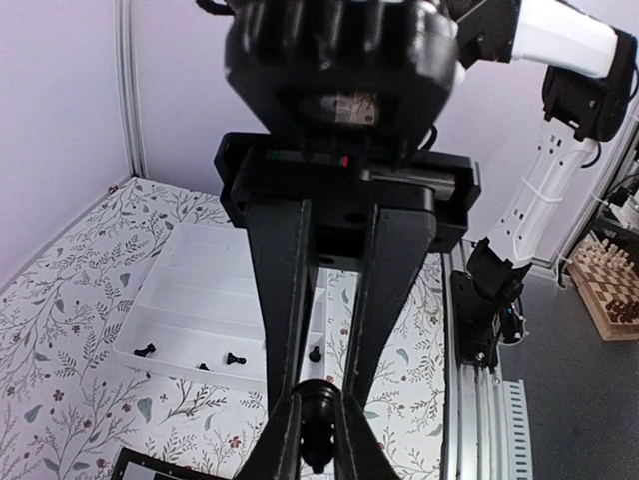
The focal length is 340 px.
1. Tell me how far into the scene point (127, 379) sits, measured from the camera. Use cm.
About 35.6 cm
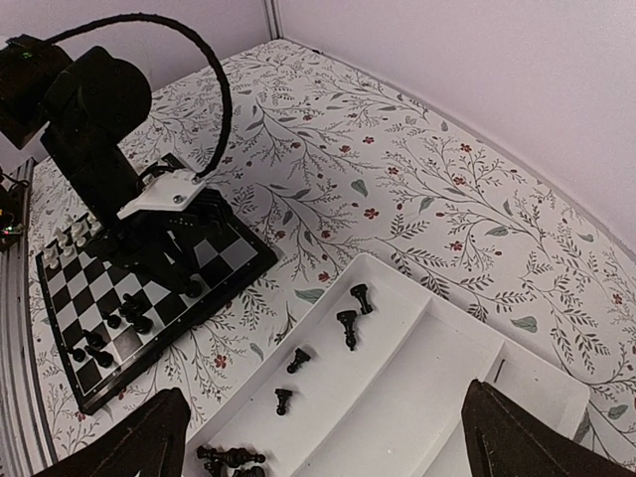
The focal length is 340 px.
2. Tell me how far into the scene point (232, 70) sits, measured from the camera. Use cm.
About 69.5 cm
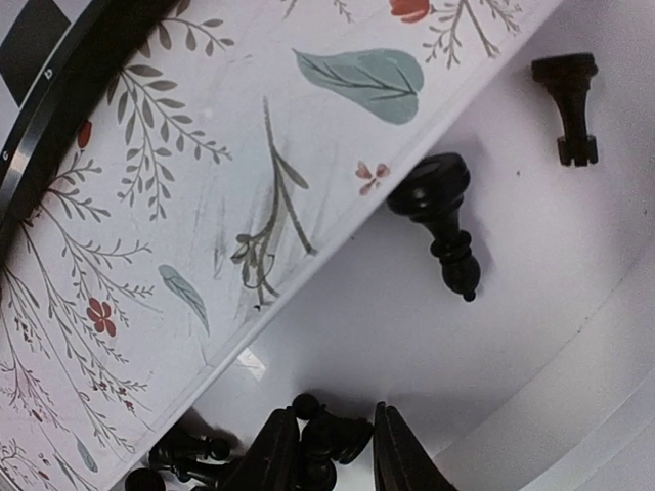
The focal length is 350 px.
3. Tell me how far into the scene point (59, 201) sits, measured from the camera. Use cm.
About 9.5 cm
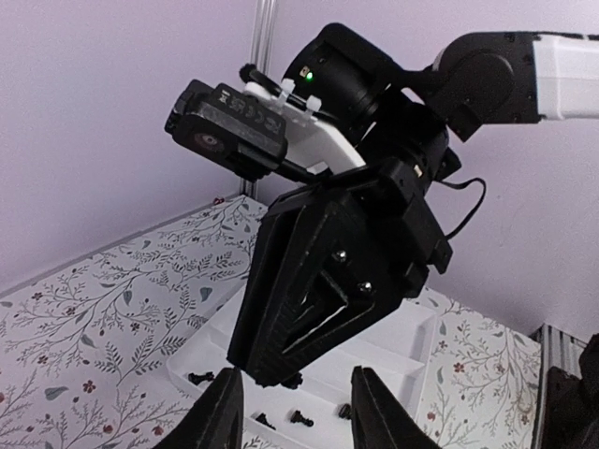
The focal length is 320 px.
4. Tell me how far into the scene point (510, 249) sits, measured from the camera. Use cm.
About 47.7 cm
